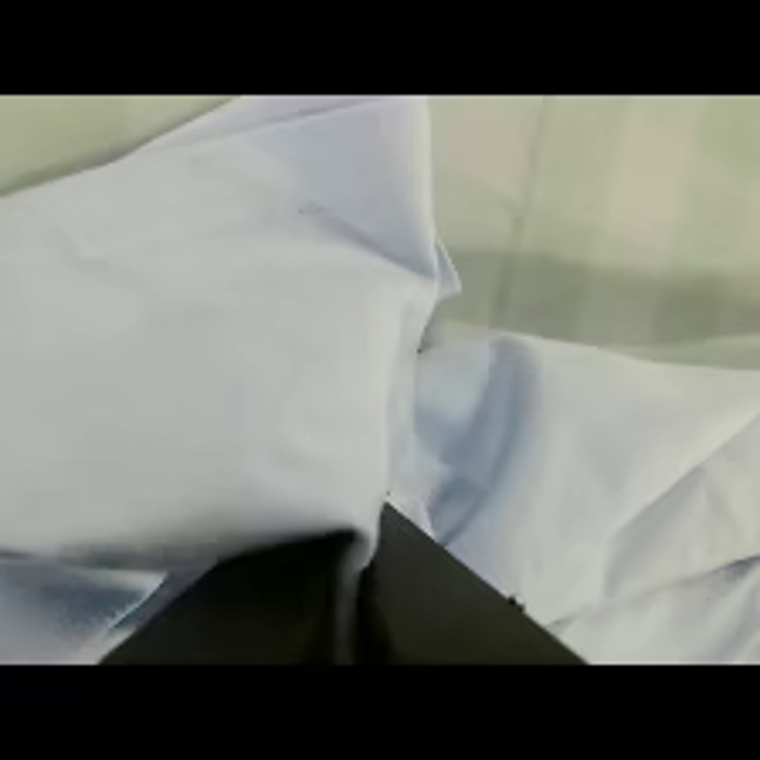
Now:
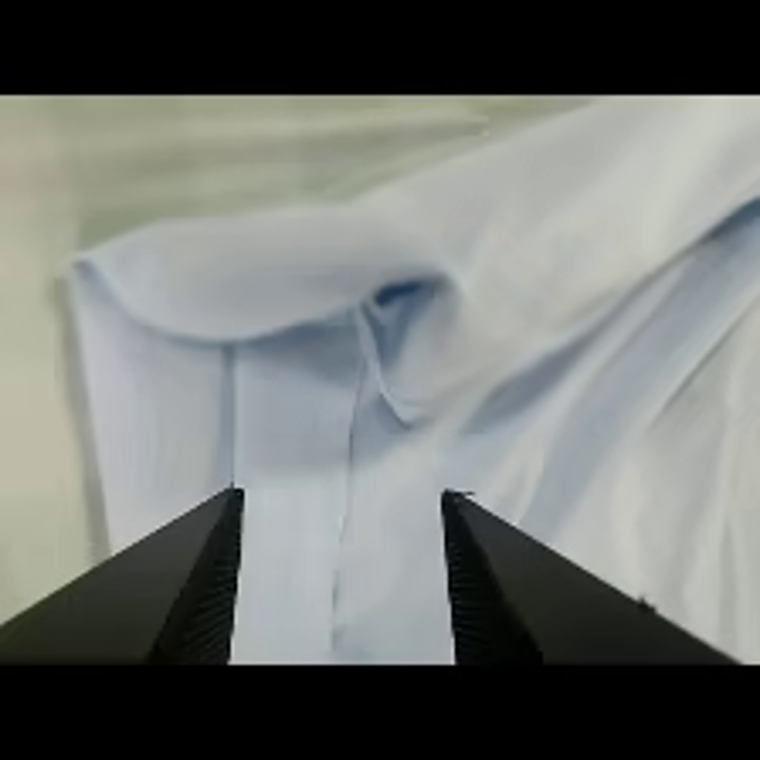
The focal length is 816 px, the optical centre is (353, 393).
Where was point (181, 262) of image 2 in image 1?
out of view
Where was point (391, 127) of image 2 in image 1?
out of view
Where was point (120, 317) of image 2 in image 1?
out of view
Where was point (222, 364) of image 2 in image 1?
out of view
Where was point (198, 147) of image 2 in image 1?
out of view
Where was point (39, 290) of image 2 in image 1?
out of view
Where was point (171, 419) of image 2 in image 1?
out of view
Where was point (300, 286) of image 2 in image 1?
out of view
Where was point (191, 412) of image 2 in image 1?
out of view
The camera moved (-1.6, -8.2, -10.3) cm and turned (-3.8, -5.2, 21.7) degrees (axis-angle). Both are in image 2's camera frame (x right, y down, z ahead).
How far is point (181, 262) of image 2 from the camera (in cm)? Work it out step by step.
Match in image 1: out of view, so can't triangulate
Estimated depth ≈ 25.8 cm
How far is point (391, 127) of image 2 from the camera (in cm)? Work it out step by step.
Match in image 1: out of view, so can't triangulate
Estimated depth ≈ 29.5 cm
